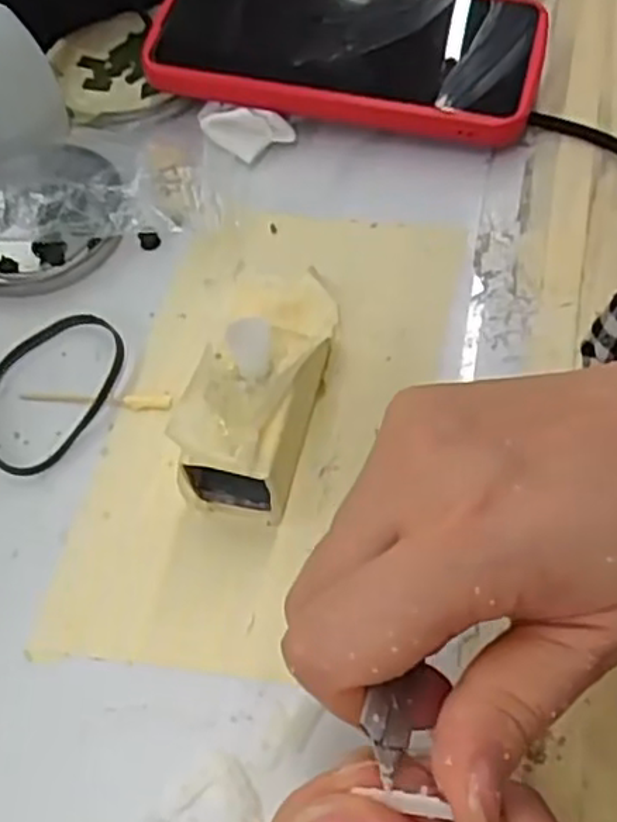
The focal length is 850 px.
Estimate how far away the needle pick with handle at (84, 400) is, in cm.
31.7
